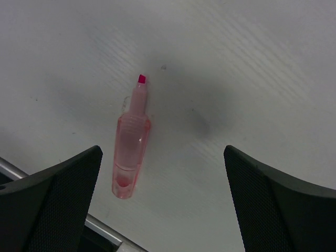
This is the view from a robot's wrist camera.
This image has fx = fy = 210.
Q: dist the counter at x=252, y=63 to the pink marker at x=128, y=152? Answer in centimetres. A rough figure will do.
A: About 12 centimetres.
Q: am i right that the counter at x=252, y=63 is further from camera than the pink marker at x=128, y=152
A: no
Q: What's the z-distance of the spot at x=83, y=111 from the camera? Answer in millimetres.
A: Roughly 178 millimetres.
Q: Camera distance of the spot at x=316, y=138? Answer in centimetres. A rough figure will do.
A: Roughly 17 centimetres from the viewpoint.
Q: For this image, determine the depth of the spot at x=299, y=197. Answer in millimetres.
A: It's about 64 millimetres away.
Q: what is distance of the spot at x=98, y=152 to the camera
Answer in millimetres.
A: I'd estimate 149 millimetres.
